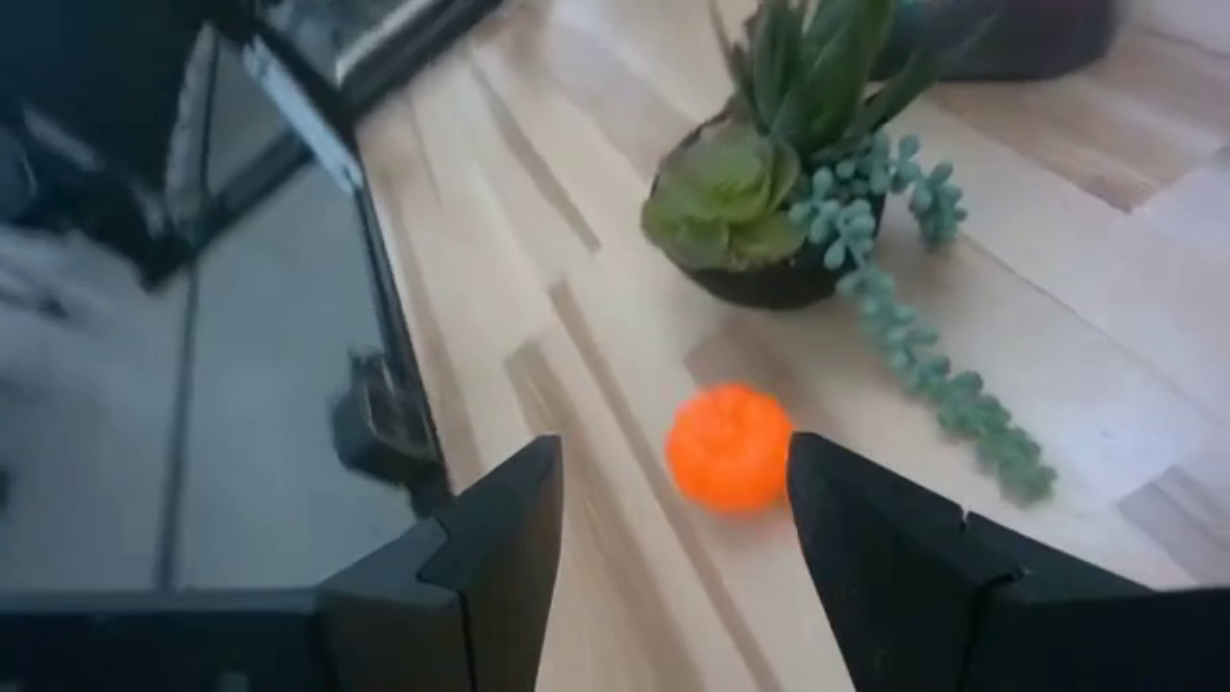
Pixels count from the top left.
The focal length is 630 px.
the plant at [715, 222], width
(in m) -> 0.054 m
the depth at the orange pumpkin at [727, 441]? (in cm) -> 23.8 cm
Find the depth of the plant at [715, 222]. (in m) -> 0.243 m
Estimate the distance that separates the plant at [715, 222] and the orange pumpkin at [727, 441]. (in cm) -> 8.5 cm
